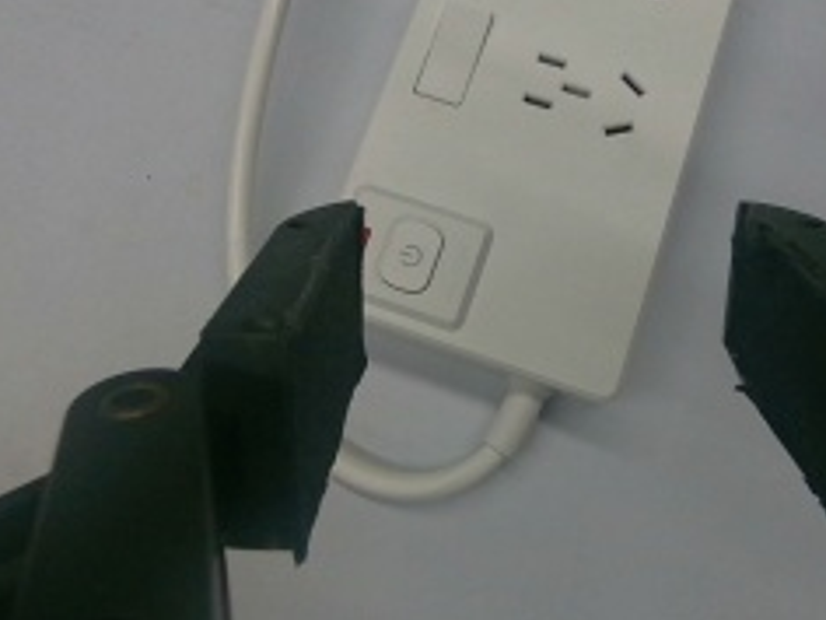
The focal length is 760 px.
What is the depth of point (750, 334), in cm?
9.4
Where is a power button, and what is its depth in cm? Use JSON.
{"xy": [414, 257], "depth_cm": 19.5}
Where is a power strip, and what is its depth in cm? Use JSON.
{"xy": [579, 19], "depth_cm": 21.2}
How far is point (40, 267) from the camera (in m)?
0.23
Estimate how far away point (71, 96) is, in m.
0.24
